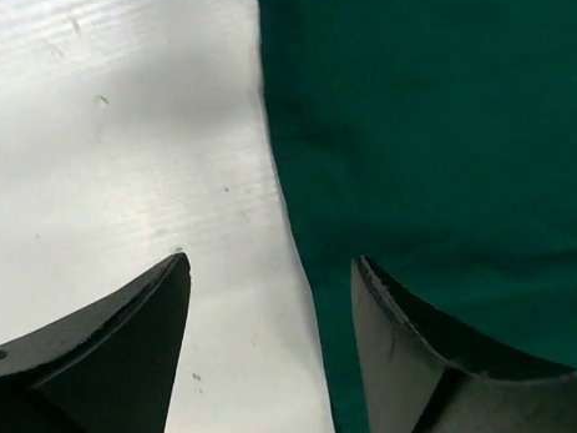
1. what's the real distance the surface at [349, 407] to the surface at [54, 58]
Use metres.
0.253 m
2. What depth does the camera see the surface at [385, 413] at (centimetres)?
10.2 cm
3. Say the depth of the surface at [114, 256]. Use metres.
0.242 m
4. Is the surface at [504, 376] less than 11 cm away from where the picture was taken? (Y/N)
Y
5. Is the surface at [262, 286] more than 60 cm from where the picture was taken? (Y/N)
N
